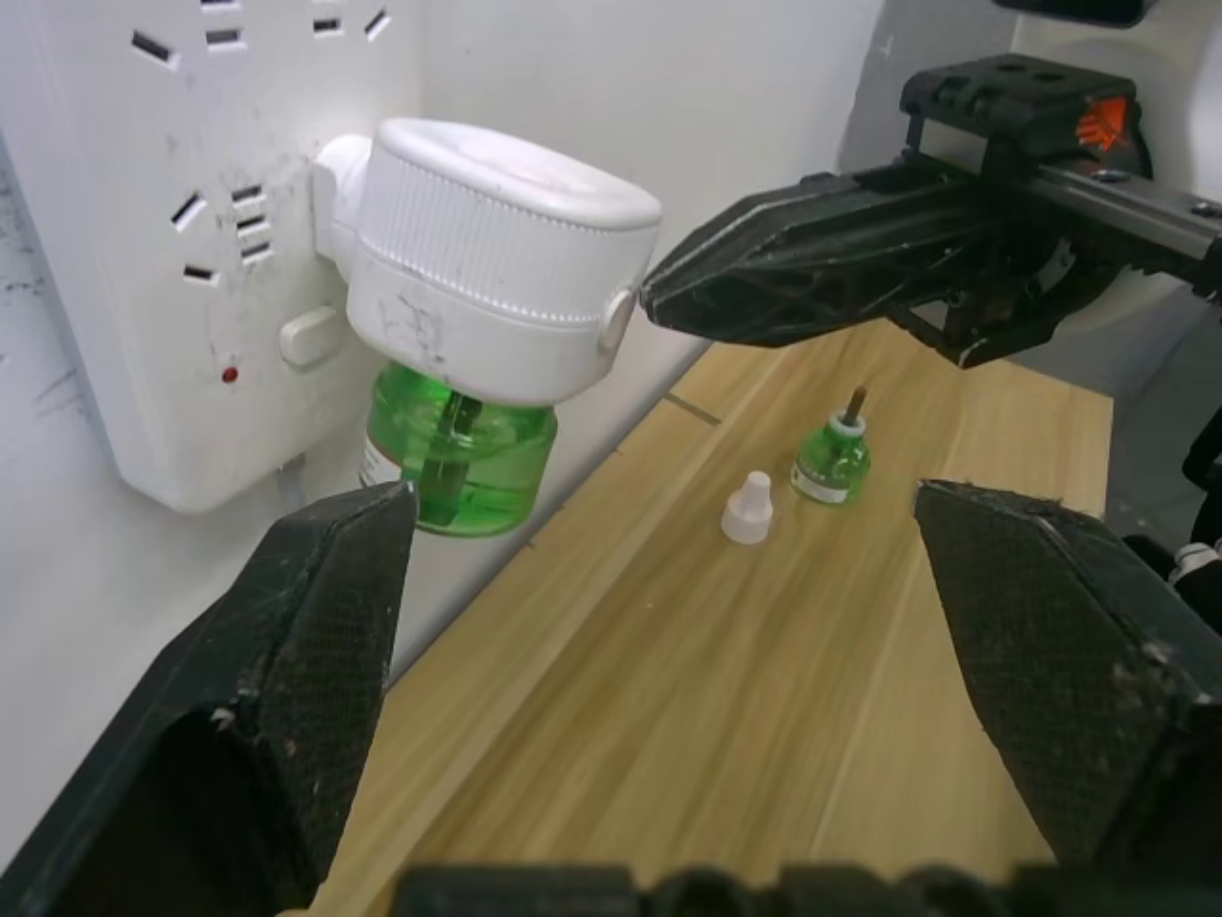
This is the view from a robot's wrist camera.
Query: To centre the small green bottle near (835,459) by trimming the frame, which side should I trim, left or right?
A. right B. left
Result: B
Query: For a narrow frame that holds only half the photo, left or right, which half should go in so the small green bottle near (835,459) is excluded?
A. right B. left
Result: B
